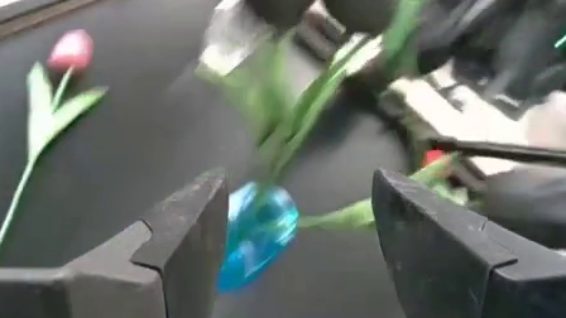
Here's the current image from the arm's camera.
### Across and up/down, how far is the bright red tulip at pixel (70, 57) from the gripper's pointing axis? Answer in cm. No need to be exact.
23 centimeters left / 4 centimeters down.

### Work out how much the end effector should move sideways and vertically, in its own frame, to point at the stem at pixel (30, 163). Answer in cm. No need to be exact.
23 centimeters left / 11 centimeters down.

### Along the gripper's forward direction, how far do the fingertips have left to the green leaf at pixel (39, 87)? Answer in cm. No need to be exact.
32 centimeters.

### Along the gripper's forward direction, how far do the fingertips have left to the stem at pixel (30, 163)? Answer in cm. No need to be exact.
25 centimeters.

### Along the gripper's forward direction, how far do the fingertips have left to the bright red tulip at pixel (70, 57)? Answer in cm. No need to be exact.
35 centimeters.

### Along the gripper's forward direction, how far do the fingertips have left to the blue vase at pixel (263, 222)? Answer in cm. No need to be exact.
18 centimeters.

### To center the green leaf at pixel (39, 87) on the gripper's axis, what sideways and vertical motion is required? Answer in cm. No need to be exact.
25 centimeters left / 6 centimeters down.

